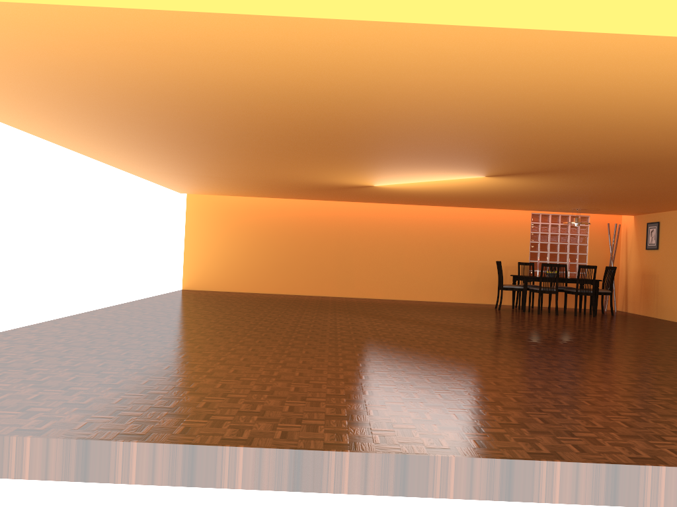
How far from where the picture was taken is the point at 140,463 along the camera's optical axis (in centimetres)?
232

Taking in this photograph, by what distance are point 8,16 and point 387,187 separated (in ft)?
19.2

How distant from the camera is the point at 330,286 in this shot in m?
10.7

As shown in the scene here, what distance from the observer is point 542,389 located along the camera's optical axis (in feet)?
12.0

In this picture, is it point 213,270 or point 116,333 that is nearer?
point 116,333

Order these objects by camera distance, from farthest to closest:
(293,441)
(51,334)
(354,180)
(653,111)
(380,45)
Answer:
(354,180) > (51,334) > (653,111) > (380,45) > (293,441)

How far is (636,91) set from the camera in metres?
3.08

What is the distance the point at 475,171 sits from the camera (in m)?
6.14

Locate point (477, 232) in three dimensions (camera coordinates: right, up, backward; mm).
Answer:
(2538, 394, -10744)

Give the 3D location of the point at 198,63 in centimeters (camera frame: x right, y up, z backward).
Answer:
(-71, 96, -296)

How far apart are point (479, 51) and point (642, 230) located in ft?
28.6

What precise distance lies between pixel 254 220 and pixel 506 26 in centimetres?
867

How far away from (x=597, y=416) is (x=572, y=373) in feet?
4.01

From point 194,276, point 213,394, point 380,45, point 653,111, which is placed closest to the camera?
point 380,45

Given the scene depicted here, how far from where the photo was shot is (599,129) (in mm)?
3980

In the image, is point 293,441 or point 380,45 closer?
point 293,441

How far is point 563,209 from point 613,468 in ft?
26.6

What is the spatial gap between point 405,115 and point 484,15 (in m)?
1.53

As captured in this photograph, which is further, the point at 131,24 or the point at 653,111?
the point at 653,111

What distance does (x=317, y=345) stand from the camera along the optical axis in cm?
496

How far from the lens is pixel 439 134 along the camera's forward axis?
437 cm

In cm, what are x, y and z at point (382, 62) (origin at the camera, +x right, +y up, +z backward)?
(21, 92, -282)

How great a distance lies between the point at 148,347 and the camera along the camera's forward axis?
4.47m
